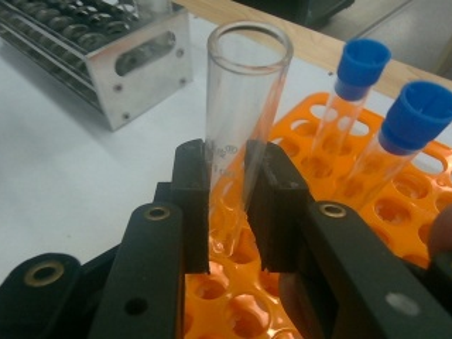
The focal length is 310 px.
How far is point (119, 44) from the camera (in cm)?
23.2
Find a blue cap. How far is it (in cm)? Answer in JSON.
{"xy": [425, 108], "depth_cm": 9.1}
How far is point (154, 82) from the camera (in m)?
0.28
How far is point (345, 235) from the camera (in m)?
0.07
